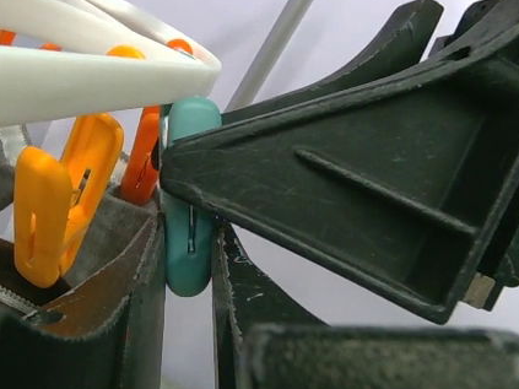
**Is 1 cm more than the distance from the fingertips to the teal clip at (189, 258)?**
No.

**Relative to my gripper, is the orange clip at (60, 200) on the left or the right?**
Left.

